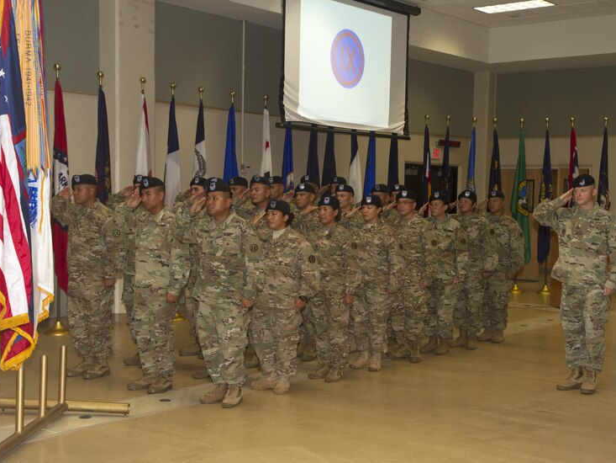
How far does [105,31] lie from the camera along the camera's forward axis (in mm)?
9344

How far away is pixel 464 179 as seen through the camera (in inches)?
604

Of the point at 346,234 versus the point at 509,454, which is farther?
the point at 346,234

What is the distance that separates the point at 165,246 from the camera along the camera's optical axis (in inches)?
238

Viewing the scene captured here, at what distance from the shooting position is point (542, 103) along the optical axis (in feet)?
48.4

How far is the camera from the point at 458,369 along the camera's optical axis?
284 inches

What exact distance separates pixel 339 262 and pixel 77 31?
4.56 metres

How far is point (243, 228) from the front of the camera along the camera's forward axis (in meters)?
5.76

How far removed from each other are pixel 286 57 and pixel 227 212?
482 cm

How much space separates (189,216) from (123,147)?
3629mm

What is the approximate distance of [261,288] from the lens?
589 cm

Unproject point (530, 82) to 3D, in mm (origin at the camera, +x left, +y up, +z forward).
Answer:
(-4030, 2700, 14870)

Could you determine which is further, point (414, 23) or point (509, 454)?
point (414, 23)

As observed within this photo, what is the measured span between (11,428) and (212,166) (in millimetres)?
6119

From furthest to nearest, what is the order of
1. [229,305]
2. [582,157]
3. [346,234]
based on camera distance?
1. [582,157]
2. [346,234]
3. [229,305]

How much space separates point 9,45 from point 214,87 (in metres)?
6.88

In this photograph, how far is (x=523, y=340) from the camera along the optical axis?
28.9ft

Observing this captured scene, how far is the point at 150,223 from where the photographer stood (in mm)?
6098

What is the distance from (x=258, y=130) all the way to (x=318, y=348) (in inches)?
207

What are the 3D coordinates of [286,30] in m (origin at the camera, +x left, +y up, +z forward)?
(0.27, 2.48, 10.11)

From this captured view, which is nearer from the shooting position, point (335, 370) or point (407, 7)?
point (335, 370)

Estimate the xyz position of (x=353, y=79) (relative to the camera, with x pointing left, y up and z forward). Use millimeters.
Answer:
(-627, 2096, 11310)

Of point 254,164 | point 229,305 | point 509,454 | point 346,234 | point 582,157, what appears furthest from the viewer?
point 582,157
